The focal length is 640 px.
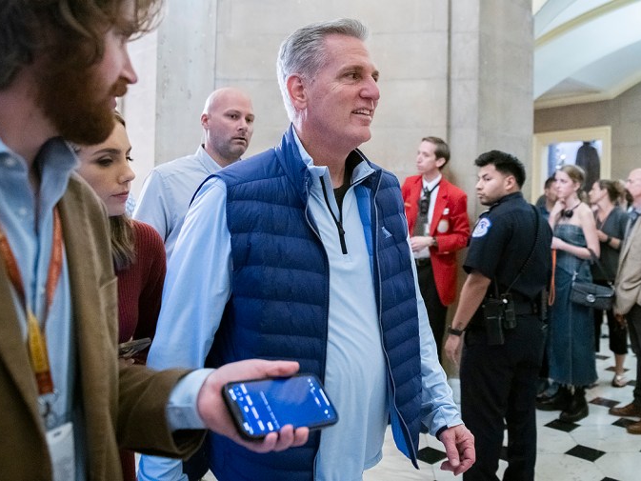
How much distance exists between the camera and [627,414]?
460cm

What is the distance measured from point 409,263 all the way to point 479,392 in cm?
147

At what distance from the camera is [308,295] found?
1563 millimetres

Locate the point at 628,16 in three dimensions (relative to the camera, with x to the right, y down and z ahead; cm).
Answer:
(445, -324, 908)

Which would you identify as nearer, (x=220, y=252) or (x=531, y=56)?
(x=220, y=252)

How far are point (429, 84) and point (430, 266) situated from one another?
140 cm

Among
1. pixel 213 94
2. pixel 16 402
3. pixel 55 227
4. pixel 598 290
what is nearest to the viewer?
pixel 16 402

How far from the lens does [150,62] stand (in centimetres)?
546

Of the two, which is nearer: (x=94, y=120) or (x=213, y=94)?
(x=94, y=120)

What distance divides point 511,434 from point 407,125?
104 inches

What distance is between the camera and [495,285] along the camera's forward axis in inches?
124

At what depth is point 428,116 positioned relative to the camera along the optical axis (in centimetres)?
493

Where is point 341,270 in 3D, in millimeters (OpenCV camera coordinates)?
(53, 77, 1624)

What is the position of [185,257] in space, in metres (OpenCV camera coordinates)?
(-0.33, 0.04, 1.61)

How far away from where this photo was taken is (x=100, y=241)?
1.03 m

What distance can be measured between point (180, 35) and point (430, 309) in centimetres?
298

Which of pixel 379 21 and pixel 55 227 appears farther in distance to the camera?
pixel 379 21

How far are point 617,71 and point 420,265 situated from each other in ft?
27.4

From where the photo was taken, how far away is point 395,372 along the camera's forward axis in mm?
1649

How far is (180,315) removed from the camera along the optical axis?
159 centimetres

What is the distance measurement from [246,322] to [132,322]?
450 millimetres

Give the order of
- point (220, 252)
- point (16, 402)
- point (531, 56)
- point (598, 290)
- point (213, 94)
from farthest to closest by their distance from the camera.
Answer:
point (531, 56), point (598, 290), point (213, 94), point (220, 252), point (16, 402)

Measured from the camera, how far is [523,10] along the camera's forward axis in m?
5.23
